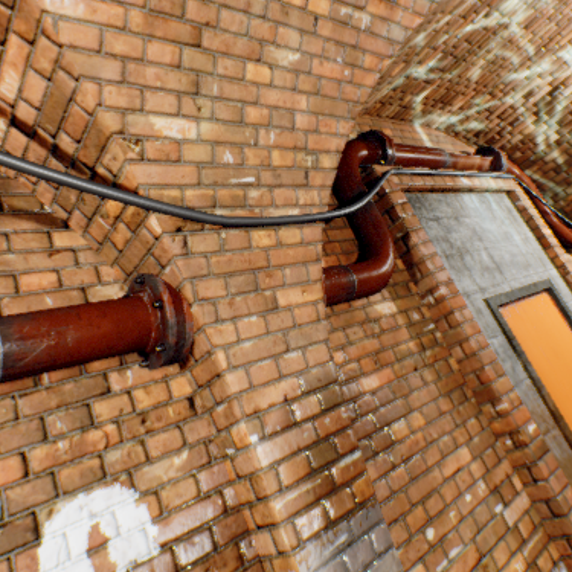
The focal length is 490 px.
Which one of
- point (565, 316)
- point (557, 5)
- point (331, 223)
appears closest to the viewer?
point (331, 223)

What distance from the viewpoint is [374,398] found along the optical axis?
2.72m

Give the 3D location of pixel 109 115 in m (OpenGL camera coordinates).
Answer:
(-0.63, 0.62, -1.69)

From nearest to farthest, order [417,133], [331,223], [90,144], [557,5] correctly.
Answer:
1. [90,144]
2. [331,223]
3. [557,5]
4. [417,133]

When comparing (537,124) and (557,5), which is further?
(537,124)

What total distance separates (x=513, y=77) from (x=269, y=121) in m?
3.46

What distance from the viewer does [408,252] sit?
3408mm

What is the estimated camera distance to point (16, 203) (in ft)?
6.69

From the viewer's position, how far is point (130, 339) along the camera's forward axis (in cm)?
190

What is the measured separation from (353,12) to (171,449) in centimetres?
217

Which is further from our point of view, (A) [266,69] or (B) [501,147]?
(B) [501,147]

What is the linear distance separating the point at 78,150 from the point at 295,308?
1123mm

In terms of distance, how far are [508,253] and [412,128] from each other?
150cm

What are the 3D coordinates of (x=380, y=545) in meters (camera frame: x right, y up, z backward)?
(0.37, -0.99, -2.09)

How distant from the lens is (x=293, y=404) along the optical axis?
209 centimetres

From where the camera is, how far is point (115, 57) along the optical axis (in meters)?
1.65

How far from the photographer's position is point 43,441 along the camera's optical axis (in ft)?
5.77

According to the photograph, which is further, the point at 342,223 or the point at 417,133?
the point at 417,133

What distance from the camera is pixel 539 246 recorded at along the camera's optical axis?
479cm

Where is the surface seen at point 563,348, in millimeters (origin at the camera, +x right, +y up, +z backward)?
(2281, -478, -4087)

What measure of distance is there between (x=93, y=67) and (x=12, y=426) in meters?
1.24

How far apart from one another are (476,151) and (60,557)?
4939mm

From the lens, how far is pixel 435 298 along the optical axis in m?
3.31
